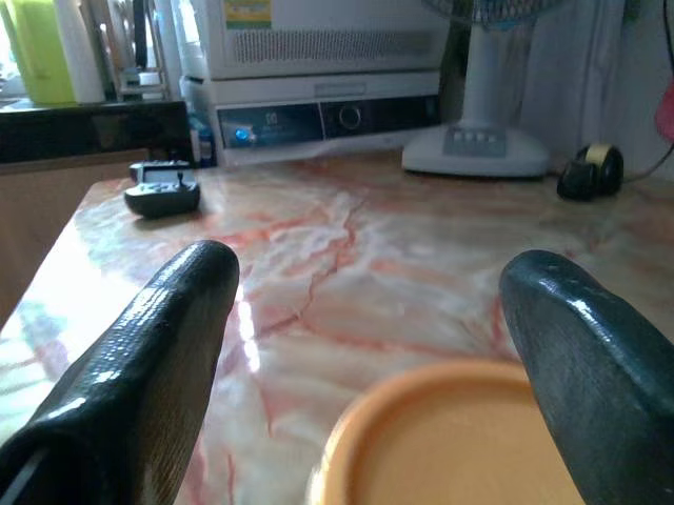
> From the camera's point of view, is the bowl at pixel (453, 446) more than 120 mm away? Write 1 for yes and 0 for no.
1
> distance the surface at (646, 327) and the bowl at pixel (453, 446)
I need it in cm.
12.1 cm
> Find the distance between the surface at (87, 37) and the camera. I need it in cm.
87.8 cm
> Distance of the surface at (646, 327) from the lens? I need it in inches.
2.7 in
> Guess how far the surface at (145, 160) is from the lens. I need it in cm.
94.3 cm
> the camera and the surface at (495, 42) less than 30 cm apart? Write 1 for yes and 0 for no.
0
